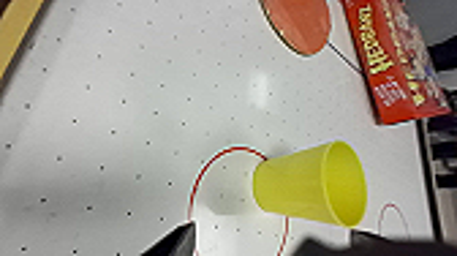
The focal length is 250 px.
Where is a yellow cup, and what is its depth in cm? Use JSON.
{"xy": [311, 186], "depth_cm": 19.0}
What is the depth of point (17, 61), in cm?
15.0
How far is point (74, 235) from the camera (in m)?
0.15
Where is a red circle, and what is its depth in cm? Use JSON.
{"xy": [232, 148], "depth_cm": 24.0}
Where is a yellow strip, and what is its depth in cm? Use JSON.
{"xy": [20, 12], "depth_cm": 14.0}
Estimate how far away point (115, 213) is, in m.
0.17
